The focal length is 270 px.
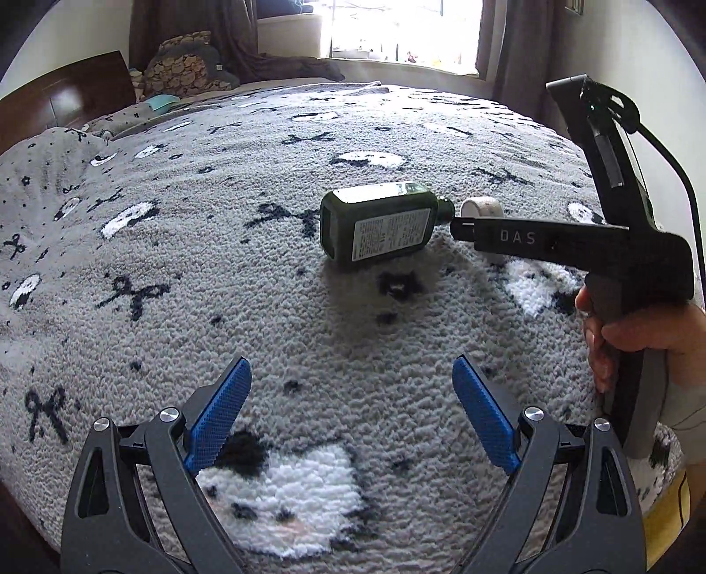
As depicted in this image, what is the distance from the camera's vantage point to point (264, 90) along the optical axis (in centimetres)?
85.9

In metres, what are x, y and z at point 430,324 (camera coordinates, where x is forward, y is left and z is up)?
(0.152, -0.044, -0.023)

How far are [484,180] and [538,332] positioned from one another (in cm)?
21.9

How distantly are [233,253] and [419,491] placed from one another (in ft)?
0.640

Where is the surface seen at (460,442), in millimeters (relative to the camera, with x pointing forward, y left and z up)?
(105, -50, -74)

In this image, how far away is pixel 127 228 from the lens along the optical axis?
0.219m

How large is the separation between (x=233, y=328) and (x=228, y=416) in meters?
0.068

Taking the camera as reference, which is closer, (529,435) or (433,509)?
(529,435)

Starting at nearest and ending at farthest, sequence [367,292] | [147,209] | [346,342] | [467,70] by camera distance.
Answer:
[346,342]
[367,292]
[147,209]
[467,70]

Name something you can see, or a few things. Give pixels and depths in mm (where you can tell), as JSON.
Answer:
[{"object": "bright window", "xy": [397, 31]}, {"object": "grey patterned blanket", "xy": [220, 274], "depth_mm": 179}, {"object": "dark green bottle", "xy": [379, 225], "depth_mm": 163}, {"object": "dark wooden headboard", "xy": [66, 97]}]

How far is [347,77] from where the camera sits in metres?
1.194

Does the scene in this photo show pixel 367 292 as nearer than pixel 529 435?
No

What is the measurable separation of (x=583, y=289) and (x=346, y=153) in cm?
31.0

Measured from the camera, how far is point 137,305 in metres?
0.154

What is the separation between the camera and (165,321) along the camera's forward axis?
0.146m

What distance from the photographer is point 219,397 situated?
82mm

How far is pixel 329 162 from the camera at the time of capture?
1.003 ft

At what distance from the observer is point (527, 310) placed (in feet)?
0.522
